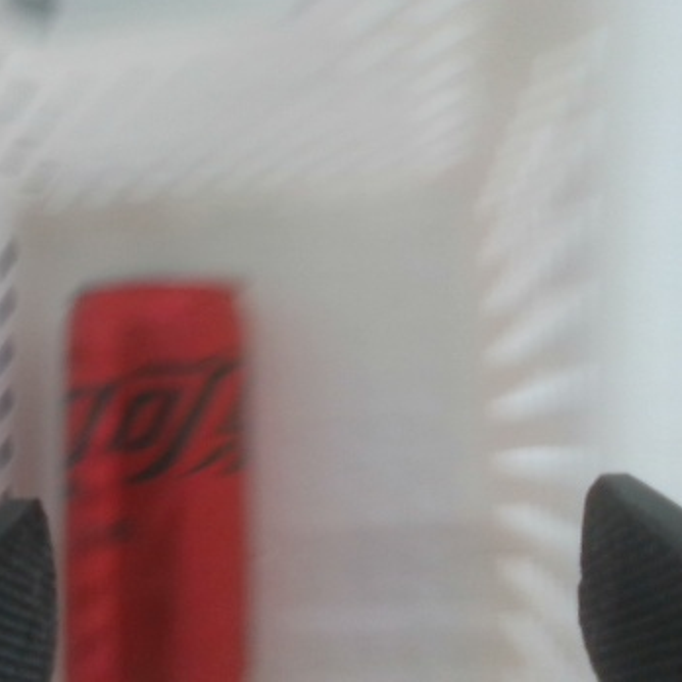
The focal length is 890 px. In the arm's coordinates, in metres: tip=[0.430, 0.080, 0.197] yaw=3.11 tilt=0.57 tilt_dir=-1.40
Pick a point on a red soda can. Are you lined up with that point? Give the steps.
Red soda can: pixel (153, 465)
Going straight down, the gripper lands at: (379, 527)
Gap right in the image ≈ -0.058 m
Gap up in the image ≈ 0.019 m
Image right, in the arm's axes = (cos(yaw), sin(yaw)) = (cos(3.11), sin(3.11)) = (-1.000, 0.032)
Image up, in the arm's axes = (-sin(yaw), cos(yaw)) = (-0.032, -1.000)
Move = gap right · image right + gap up · image up = -0.058 · (-1.000, 0.032) + 0.019 · (-0.032, -1.000) = (0.057, -0.021) m
Goal = tip + move = (0.430, 0.080) + (0.057, -0.021) = (0.487, 0.059) m
Distance to move = √(0.057² + (-0.021)²) = 0.061 m
Lined up (within 0.02 m)? 0.061 ≥ 0.02, so no
